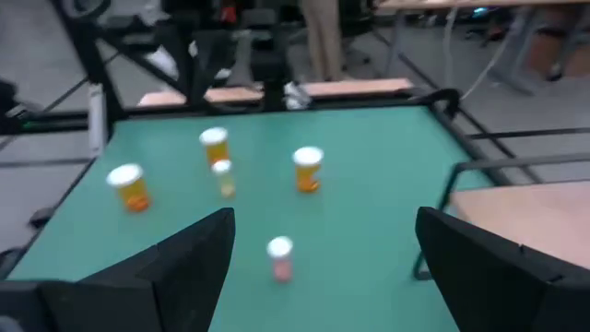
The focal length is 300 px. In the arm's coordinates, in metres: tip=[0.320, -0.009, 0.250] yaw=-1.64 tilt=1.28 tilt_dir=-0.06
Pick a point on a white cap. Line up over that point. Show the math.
White cap: at (125, 174)
Going straight down, the gripper lands: below the image
Error right in the image ~ -0.277 m
Error up in the image ~ 0.274 m
Image right, in the arm's axes = (cos(yaw), sin(yaw)) = (cos(-1.64), sin(-1.64)) = (-0.069, -0.998)
Image up, in the arm's axes = (-sin(yaw), cos(yaw)) = (0.998, -0.069)
Move = error right * image right + error up * image up = -0.277 * (-0.069, -0.998) + 0.274 * (0.998, -0.069) = (0.293, 0.258) m
Target = tip + move = (0.320, -0.009) + (0.293, 0.258) = (0.613, 0.249) m
Distance to move = sqrt(0.293**2 + 0.258**2) = 0.390 m
Lined up already (within 0.02 m)? 0.390 >= 0.02, so no
